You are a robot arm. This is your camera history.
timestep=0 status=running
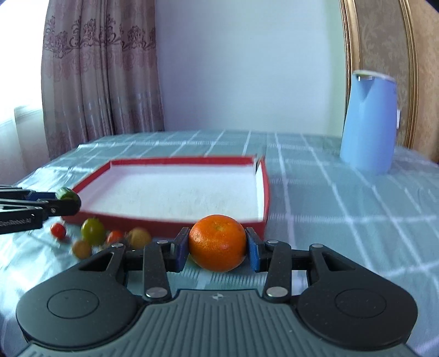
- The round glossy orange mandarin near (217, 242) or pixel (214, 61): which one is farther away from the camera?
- Pixel (214, 61)
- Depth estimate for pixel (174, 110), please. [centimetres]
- 141cm
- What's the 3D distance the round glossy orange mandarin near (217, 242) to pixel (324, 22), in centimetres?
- 122cm
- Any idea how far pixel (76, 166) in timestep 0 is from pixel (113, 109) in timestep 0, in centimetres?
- 74cm
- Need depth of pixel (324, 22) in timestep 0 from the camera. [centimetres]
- 73cm
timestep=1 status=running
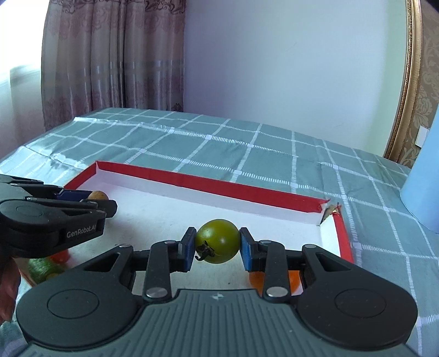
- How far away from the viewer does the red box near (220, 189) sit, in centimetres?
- 24cm
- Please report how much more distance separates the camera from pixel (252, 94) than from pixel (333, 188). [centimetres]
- 73cm
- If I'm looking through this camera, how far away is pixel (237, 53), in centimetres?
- 97cm
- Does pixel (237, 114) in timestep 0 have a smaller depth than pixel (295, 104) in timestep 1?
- No
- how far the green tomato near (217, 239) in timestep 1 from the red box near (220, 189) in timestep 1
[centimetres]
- 12cm
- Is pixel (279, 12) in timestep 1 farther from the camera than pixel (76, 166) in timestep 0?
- Yes
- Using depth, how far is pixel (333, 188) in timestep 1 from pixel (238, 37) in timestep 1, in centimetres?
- 101cm
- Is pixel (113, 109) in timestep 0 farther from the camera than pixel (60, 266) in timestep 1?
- Yes
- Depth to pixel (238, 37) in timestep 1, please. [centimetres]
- 91cm
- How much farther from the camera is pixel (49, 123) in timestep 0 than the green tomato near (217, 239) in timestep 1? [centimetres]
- 61cm
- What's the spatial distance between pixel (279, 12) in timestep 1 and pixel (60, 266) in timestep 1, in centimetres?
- 120cm
